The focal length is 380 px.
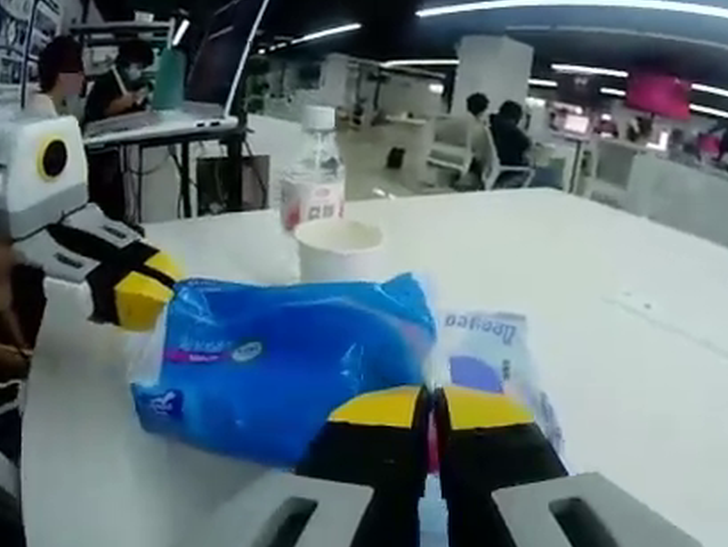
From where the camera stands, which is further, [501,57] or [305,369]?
[501,57]

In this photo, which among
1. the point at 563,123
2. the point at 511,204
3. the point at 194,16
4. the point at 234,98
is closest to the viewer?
the point at 234,98

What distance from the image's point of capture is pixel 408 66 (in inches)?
179.26

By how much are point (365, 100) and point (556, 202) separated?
4526 mm

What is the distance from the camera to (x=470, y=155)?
10.714ft

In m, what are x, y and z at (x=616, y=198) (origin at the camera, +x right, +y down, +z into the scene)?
(1.577, -0.436, 1.961)

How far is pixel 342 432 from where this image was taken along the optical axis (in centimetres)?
8.9

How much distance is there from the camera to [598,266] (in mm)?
486

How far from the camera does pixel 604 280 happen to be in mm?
440

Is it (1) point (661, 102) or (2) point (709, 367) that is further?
(1) point (661, 102)

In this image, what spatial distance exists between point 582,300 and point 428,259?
202 mm

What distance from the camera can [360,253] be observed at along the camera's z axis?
274mm

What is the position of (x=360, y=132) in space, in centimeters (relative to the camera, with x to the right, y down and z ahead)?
(-8.0, -188.6, 487.7)

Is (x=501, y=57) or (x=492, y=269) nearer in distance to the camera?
(x=492, y=269)

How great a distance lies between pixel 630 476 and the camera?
171 mm

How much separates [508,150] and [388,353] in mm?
3243

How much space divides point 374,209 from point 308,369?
0.563 meters

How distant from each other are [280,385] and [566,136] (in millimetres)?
3825

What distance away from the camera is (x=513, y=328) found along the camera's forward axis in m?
0.294

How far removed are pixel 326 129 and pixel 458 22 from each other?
5.031 m

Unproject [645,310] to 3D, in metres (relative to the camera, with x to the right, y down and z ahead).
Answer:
(0.331, 0.057, 0.363)

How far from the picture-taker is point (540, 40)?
390.8cm

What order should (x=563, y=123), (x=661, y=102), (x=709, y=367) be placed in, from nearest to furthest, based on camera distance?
(x=709, y=367) < (x=661, y=102) < (x=563, y=123)
